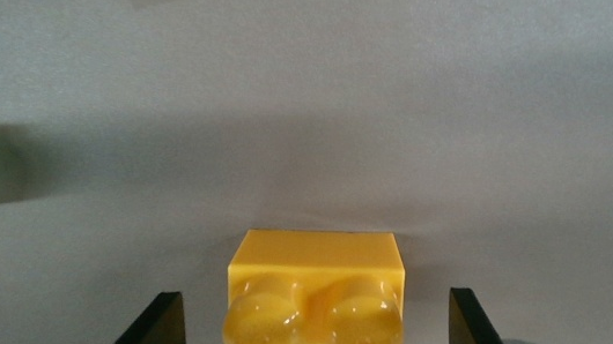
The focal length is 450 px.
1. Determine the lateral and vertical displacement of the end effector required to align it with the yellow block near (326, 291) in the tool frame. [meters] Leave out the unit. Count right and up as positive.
(+0.003, +0.006)
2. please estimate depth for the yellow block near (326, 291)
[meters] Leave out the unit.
0.157
